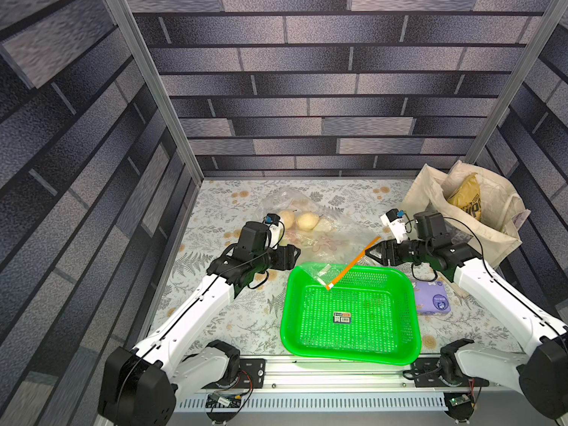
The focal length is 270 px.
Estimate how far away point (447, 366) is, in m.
0.66
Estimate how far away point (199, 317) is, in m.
0.48
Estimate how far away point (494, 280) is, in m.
0.51
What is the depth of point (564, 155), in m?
0.74
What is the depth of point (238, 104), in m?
0.99
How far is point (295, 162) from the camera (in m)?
1.21
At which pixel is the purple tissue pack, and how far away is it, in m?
(432, 297), 0.828 m
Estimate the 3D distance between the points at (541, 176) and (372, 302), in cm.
63.7
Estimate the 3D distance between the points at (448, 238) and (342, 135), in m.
0.63
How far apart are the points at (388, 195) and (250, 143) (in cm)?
62.5
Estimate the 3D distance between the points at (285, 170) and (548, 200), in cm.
94.5
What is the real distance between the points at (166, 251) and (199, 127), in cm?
48.9
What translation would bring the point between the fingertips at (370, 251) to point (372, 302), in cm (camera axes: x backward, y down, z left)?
-7.5, 17.9, -2.0
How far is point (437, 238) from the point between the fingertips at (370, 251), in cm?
21.6
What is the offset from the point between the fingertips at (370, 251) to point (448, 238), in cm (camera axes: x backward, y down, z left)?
16.3, -6.0, -15.0
